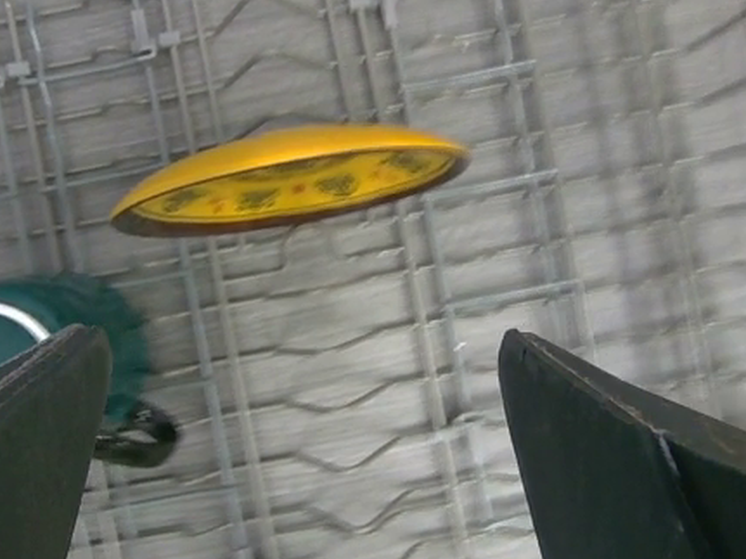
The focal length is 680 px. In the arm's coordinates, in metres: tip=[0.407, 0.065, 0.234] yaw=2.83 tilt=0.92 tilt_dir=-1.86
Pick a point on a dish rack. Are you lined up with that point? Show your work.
Dish rack: pixel (14, 26)
Going straight down, the gripper lands at: (318, 309)
Error right in the image ≈ -0.164 m
Error up in the image ≈ 0.152 m
Image right, in the arm's axes = (cos(yaw), sin(yaw)) = (cos(2.83), sin(2.83)) = (-0.952, 0.307)
Image up, in the arm's axes = (-sin(yaw), cos(yaw)) = (-0.307, -0.952)
Move = error right * image right + error up * image up = -0.164 * (-0.952, 0.307) + 0.152 * (-0.307, -0.952) = (0.109, -0.195) m
Target = tip + move = (0.407, 0.065) + (0.109, -0.195) = (0.516, -0.130) m
Distance to move = sqrt(0.109^2 + (-0.195)^2) = 0.223 m
Lined up (within 0.02 m)? 0.223 >= 0.02, so no
